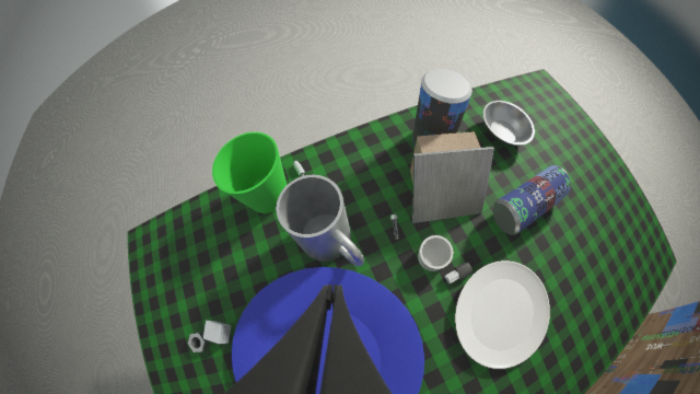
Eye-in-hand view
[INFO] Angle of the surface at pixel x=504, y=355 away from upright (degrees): 73
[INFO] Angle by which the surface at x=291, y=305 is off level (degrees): 18
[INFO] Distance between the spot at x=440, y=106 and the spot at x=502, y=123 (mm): 197
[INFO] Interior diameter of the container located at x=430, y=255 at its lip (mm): 37
